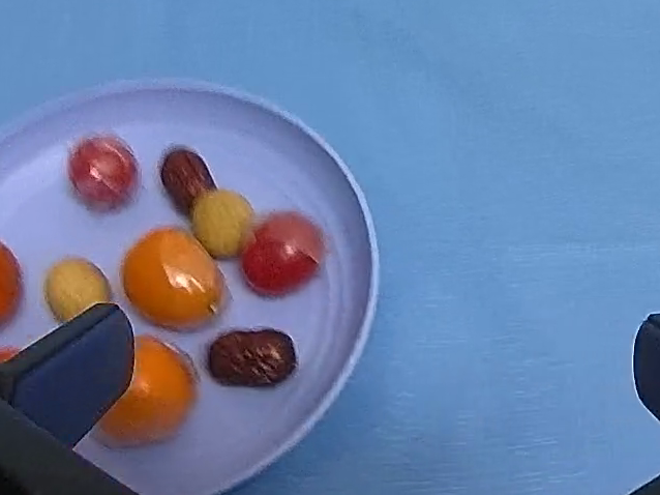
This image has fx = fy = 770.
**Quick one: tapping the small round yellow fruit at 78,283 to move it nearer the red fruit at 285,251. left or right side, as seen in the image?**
left

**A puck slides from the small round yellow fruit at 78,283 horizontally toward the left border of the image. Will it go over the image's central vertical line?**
no

